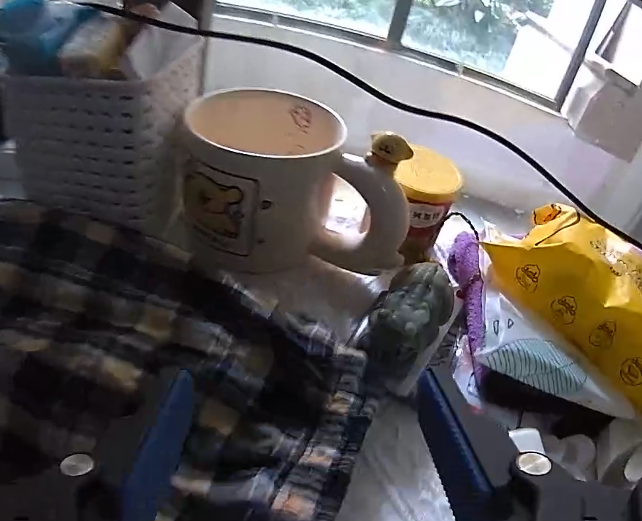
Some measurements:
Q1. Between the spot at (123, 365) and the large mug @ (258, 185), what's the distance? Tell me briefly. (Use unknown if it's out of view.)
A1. It comes to 0.113 m.

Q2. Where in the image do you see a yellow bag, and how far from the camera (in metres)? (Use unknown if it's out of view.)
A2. (587, 302), 0.206 m

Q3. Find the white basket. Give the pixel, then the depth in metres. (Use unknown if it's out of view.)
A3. (98, 141), 0.203 m

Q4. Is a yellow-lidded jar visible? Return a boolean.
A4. true

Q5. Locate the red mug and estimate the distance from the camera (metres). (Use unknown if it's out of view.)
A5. unknown

